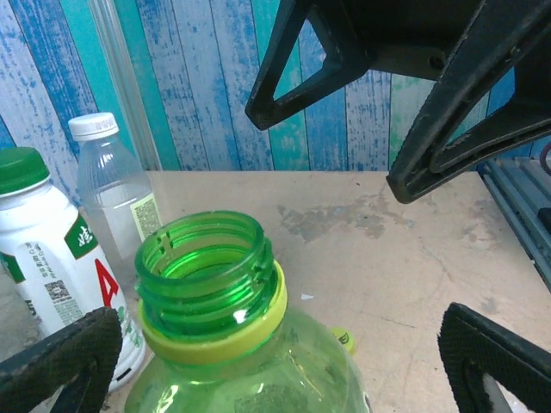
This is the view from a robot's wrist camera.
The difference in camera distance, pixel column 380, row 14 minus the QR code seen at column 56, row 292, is -6.2 centimetres.
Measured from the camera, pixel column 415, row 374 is 26.5 centimetres away.
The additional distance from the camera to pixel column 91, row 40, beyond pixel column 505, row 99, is 10.5 centimetres.
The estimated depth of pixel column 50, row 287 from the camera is 22.6 centimetres.
